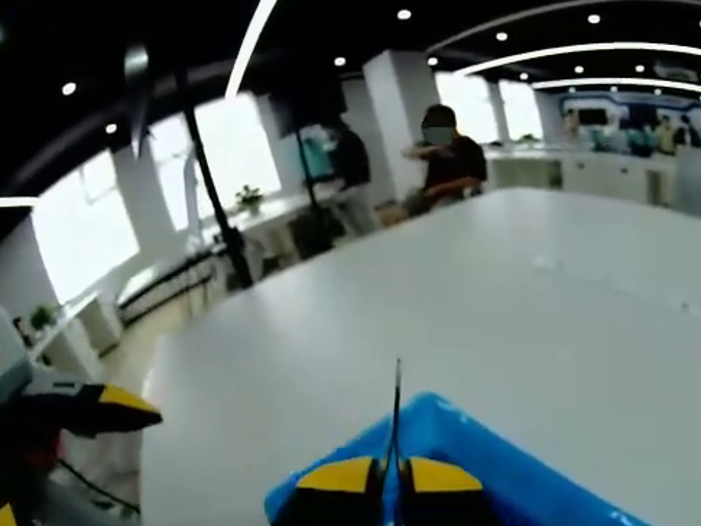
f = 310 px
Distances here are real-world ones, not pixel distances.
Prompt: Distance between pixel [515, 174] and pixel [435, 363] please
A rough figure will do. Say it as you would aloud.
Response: Three hundred six centimetres.

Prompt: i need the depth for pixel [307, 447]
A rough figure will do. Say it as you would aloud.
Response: Twenty-two centimetres.

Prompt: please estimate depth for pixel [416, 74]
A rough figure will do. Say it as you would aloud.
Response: Three hundred twenty-nine centimetres.

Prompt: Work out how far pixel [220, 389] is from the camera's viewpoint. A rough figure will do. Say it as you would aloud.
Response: Thirty-three centimetres.

